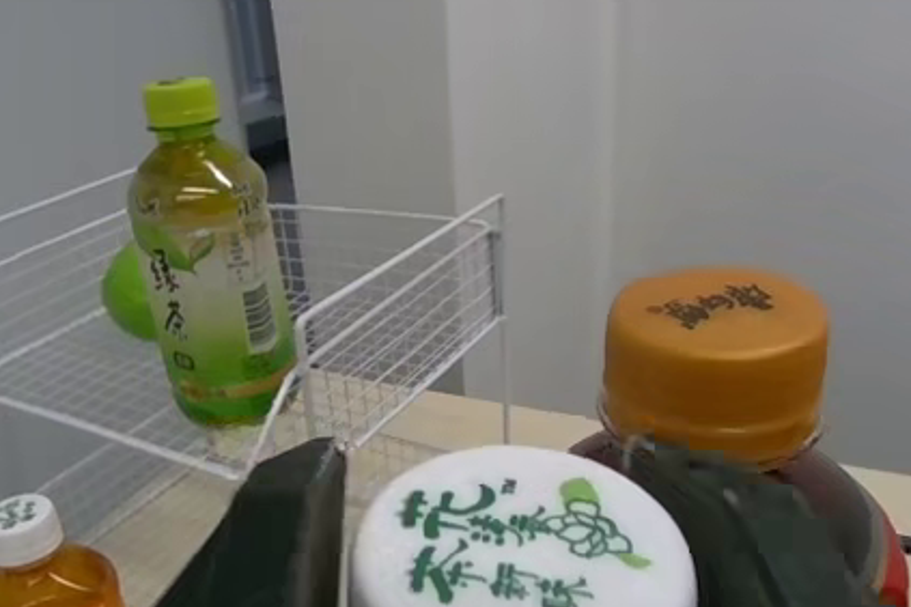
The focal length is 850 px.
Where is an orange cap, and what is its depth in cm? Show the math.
Pixel: (718, 349)
Edges: (606, 349), (823, 374)
Apparent size = sqrt((823 - 606)^2 + (374 - 349)^2) = 218 px
True size: about 2.9 cm
Distance from the camera = focal length * true size / apparent size = 850 * 2.9 / 218 = 11.3 cm
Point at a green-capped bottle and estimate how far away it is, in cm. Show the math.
Pixel: (201, 214)
Edges: (176, 81), (240, 423)
Apparent size = sqrt((240 - 176)^2 + (423 - 81)^2) = 348 px
True size: about 15.4 cm
Distance from the camera = focal length * true size / apparent size = 850 * 15.4 / 348 = 37.6 cm
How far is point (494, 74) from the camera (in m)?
0.844
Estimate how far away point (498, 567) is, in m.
0.073
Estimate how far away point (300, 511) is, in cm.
7.6
